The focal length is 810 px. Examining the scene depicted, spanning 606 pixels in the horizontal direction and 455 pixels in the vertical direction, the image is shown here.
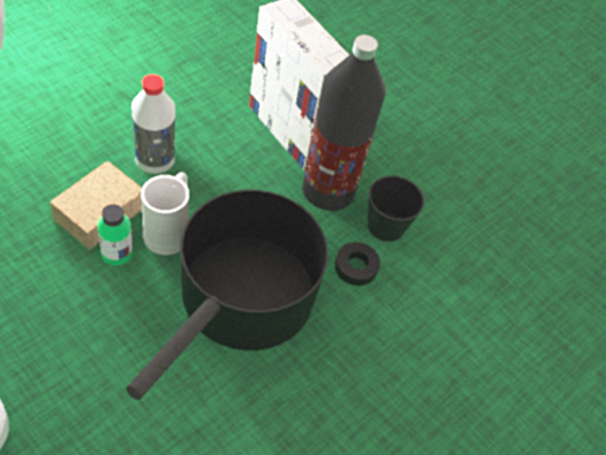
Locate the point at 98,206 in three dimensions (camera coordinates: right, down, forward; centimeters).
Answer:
(-29.8, -3.0, 118.3)

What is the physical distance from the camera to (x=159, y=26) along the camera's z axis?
148.6 cm

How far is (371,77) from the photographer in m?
1.089

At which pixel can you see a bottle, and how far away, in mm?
(115, 236), 1124 mm

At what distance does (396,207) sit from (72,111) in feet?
1.825

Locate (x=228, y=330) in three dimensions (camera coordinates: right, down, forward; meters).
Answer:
(-0.101, 0.139, 1.086)

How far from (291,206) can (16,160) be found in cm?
45.1

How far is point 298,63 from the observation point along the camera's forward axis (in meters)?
1.205

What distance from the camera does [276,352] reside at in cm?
113.3

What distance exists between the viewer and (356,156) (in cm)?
119.0

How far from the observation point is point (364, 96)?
1097 millimetres

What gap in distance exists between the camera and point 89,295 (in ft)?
3.760

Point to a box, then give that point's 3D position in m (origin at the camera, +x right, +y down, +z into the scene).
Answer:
[291,73], at (-0.017, -0.234, 1.233)

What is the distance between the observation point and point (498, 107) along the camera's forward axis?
4.860 ft

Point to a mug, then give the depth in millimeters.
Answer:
(160,222), 1136 millimeters
